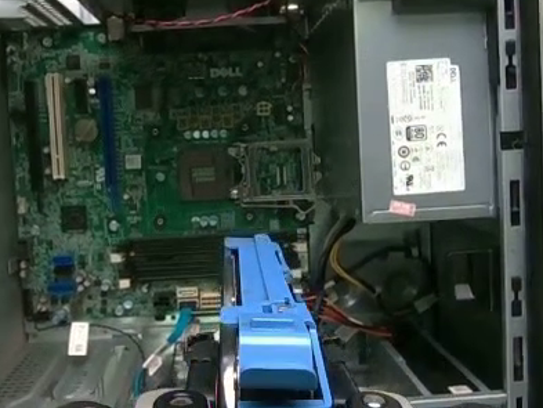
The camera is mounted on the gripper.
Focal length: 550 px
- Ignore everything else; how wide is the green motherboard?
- 9.6 inches.
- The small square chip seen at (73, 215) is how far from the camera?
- 17.8 inches.
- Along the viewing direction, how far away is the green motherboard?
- 17.8 inches.
